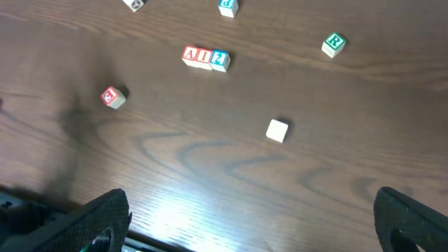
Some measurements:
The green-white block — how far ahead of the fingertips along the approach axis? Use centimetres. That'd be 41.3 centimetres.
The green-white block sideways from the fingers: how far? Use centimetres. About 15.8 centimetres right, I think.
